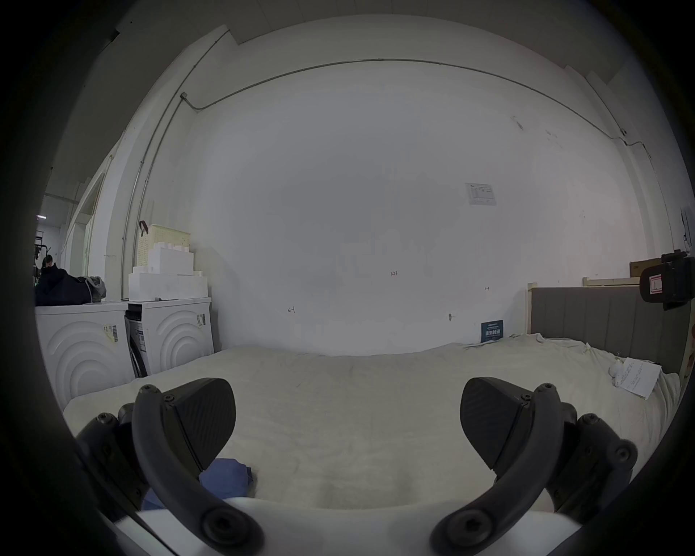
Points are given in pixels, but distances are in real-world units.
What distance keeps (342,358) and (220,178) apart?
170.6cm

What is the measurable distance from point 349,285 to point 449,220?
763 millimetres

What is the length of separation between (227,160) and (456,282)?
6.672 feet

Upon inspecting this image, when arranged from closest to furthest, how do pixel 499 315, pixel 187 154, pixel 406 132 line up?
pixel 499 315, pixel 406 132, pixel 187 154

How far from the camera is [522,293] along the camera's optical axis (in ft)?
3.548

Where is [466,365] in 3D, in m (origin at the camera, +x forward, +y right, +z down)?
(0.770, 0.532, 0.390)

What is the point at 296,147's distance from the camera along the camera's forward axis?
1.319 meters

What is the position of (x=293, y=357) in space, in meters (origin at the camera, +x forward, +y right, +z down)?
(1.075, -0.311, 0.445)

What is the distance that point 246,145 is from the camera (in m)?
1.383

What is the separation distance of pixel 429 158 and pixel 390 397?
4.692ft

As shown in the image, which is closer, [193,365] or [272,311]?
[193,365]

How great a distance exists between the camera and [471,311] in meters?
1.129

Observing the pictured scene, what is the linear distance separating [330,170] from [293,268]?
0.714m

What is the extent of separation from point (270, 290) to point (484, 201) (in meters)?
1.578

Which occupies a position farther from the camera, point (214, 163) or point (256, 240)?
point (214, 163)

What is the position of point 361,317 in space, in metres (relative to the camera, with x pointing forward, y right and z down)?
(1.211, 0.079, 0.232)

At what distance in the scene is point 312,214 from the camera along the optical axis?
50.35 inches

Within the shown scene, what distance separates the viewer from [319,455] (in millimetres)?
351

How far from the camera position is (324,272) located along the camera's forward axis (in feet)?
4.112

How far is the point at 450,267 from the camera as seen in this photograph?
3.809 ft

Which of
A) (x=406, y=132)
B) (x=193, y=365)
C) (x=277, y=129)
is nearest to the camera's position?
(x=193, y=365)

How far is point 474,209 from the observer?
3.776 feet
